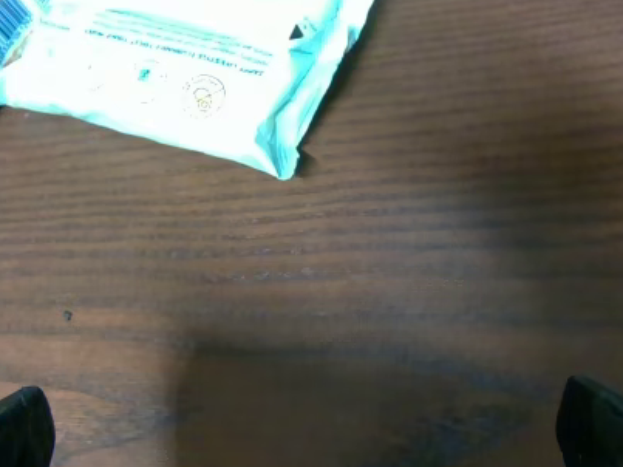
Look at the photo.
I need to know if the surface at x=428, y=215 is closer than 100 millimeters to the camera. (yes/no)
no

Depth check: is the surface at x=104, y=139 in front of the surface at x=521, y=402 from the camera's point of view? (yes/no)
no

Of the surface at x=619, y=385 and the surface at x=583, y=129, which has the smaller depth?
the surface at x=619, y=385

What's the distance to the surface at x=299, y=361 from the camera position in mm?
approximately 126 millimeters

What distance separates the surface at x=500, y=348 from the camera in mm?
approximately 119 millimeters

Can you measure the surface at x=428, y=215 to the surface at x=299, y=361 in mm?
approximately 52 millimeters

